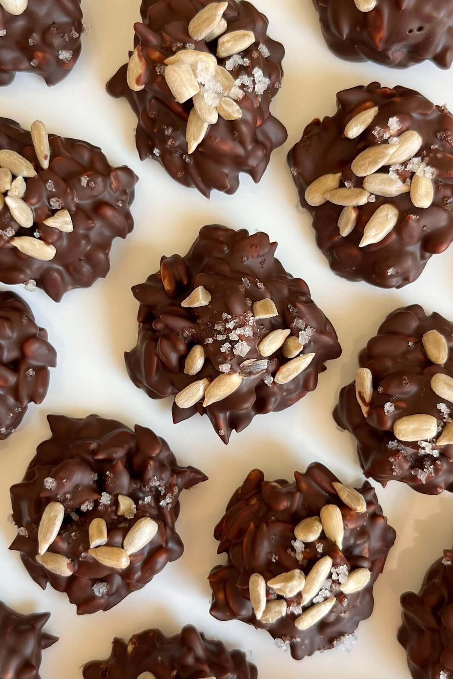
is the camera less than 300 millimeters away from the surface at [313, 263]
yes

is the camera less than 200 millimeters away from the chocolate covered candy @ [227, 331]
yes

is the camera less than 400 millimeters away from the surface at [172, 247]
yes

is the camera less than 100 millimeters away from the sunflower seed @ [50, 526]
no

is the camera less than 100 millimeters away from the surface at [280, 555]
no

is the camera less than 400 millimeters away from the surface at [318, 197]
yes

